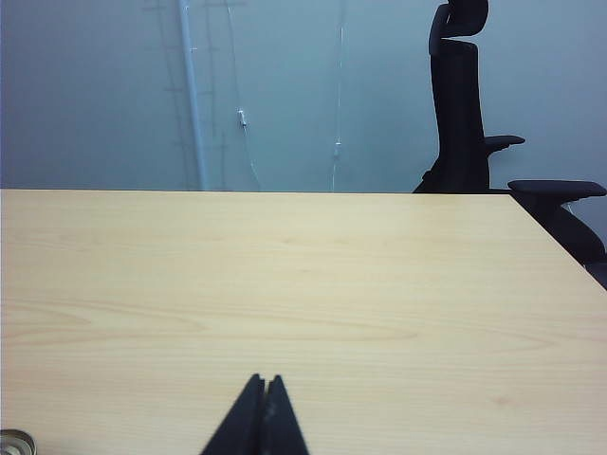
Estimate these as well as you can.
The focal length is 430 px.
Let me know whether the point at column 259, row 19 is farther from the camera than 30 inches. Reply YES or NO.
YES
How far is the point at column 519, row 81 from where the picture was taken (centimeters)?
Around 172.5 centimeters.
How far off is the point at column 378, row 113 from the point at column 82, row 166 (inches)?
approx 52.6 inches
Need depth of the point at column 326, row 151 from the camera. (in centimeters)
I'd estimate 192.5 centimeters.
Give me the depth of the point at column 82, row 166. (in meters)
Looks like 1.940 meters.
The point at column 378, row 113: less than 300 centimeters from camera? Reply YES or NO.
YES
